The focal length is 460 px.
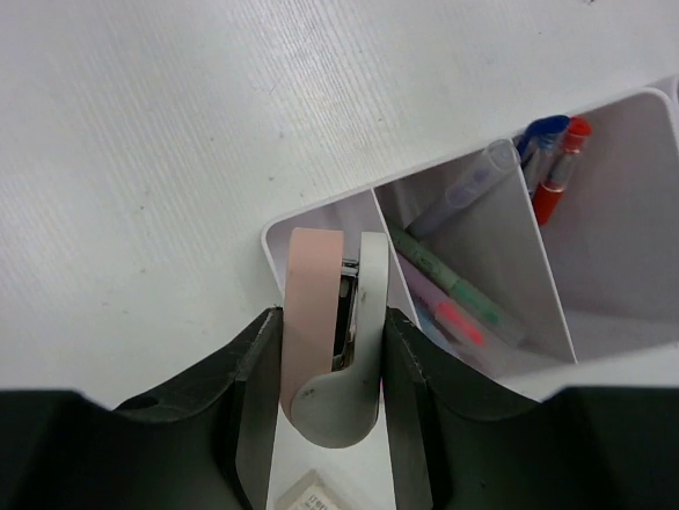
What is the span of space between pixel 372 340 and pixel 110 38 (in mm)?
223

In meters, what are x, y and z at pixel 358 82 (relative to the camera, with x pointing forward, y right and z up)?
(0.269, 0.011, 0.102)

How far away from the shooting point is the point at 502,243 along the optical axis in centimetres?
19.6

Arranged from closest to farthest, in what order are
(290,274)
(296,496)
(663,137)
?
1. (290,274)
2. (663,137)
3. (296,496)

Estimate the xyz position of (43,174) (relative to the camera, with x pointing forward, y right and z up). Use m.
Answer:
(0.238, -0.158, 0.043)

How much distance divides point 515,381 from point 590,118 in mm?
107

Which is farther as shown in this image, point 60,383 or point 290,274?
point 60,383

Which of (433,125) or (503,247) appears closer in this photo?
(503,247)

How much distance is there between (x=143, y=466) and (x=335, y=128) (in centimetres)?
24.1

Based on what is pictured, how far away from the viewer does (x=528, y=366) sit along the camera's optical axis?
18.9 centimetres

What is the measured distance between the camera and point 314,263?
12.6 centimetres

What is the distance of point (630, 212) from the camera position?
184 mm

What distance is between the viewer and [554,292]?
0.178 meters

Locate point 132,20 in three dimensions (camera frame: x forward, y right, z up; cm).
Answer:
(24.2, -11.2, 12.7)

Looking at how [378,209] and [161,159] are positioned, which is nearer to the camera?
[378,209]

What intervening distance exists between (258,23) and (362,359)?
21.0cm

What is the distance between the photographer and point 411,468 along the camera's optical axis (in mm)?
81

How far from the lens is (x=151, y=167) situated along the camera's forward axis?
0.817 ft

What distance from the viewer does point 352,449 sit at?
0.284 metres

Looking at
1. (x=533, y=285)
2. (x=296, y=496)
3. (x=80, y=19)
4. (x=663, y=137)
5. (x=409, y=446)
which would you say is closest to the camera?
(x=409, y=446)

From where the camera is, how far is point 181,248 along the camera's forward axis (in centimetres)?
25.5

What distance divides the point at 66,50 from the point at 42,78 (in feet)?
0.064

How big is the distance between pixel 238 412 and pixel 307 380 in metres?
0.053
